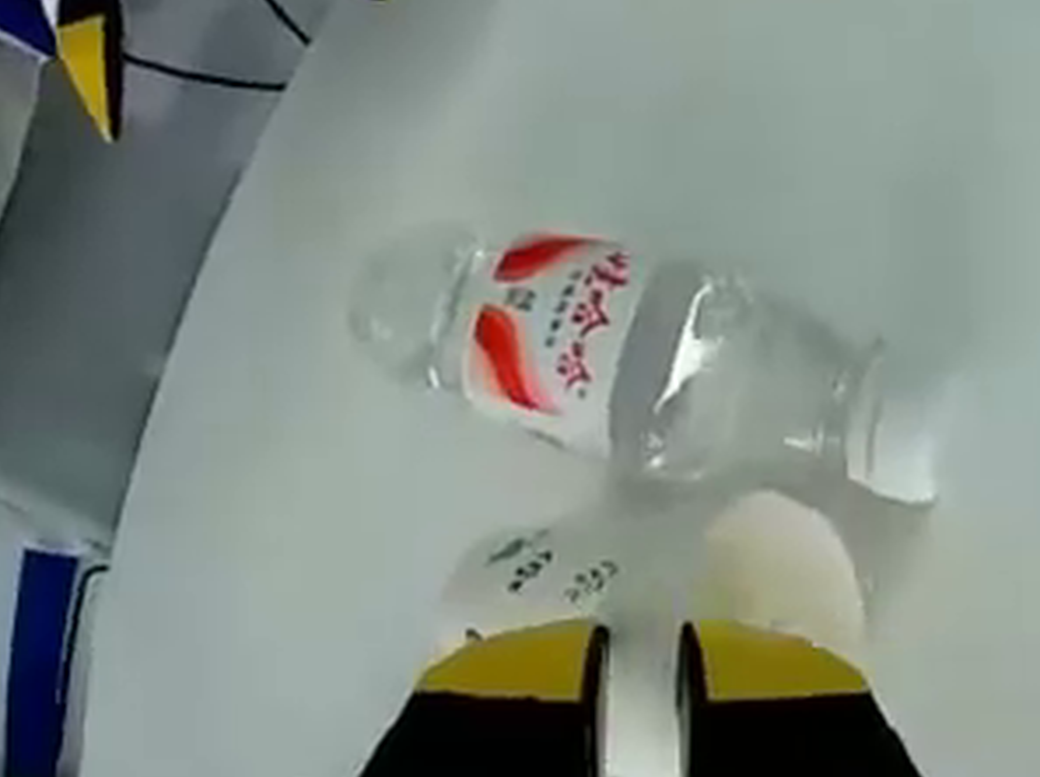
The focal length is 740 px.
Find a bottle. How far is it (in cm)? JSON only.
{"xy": [677, 372], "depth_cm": 15.4}
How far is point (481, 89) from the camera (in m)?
0.314
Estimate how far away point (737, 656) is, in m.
0.092
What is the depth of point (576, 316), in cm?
16.8
